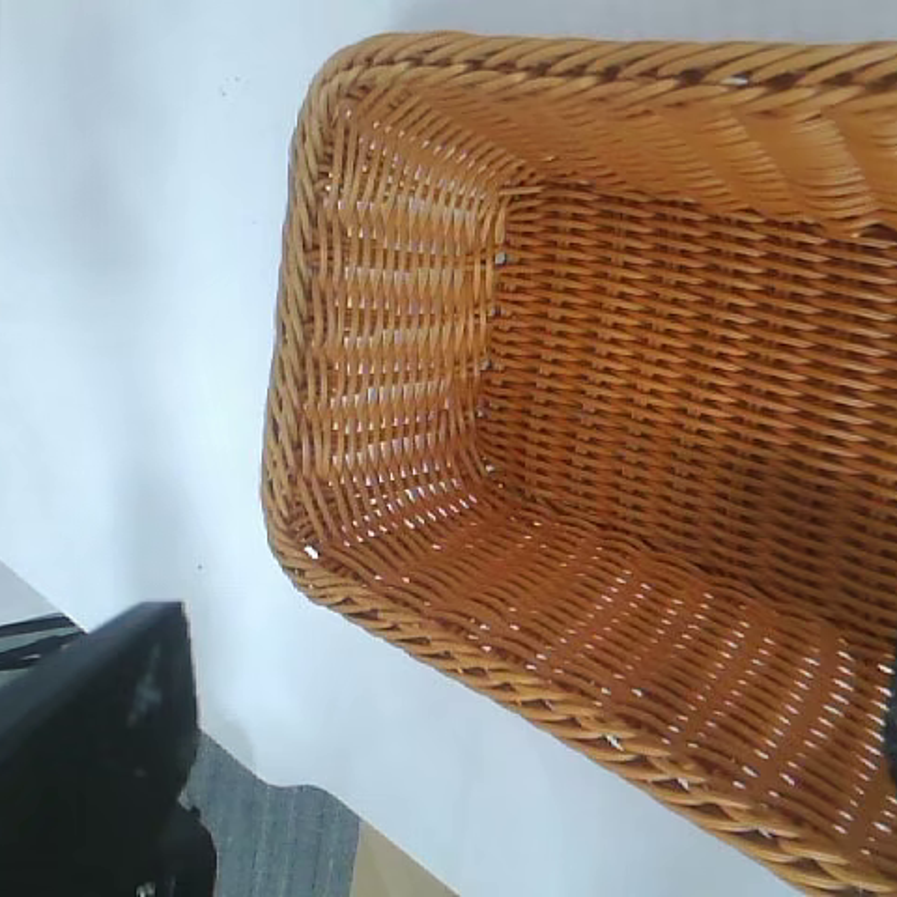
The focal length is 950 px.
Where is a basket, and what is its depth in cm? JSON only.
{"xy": [699, 363], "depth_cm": 32.2}
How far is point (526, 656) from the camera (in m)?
0.29
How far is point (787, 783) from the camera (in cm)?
24.4
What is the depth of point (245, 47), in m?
0.46
